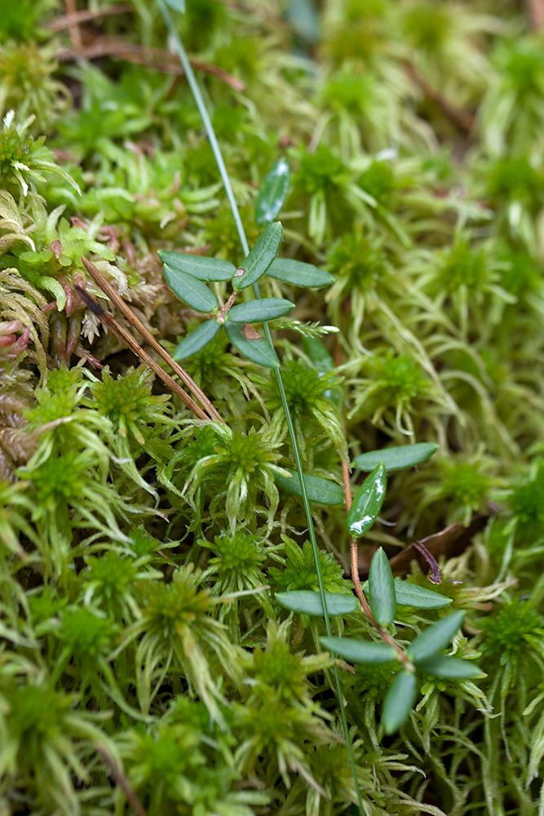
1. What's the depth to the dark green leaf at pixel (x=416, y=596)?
about 8.0 centimetres
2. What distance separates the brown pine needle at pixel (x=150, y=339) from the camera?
about 8.5 centimetres
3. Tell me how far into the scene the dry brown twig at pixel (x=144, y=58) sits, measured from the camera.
about 11.0 centimetres
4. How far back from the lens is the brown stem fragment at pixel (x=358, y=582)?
about 8.2 centimetres
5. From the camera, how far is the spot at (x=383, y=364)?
about 9.5 centimetres
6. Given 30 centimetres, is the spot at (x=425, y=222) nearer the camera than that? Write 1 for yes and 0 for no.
1
